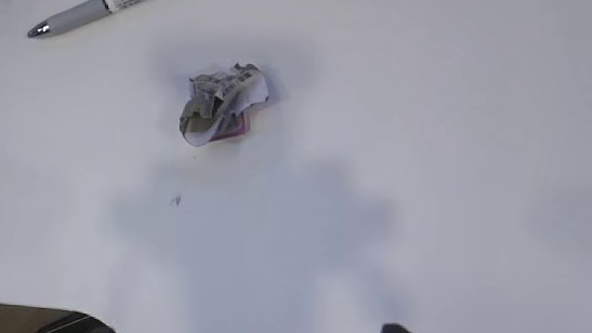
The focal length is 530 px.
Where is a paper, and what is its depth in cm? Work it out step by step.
Location: (215, 115)
Endpoints: (180, 115), (267, 91)
Span in pixels = sqrt((267 - 180)^2 + (115 - 91)^2) = 90 px
Physical span: about 5.2 cm
Distance = focal length * physical span / span in pixels = 530 * 5.2 / 90 = 30.6 cm
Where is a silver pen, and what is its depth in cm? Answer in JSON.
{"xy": [68, 23], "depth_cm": 33.3}
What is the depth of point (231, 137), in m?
0.32
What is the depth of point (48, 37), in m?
0.34
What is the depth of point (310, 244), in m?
0.31
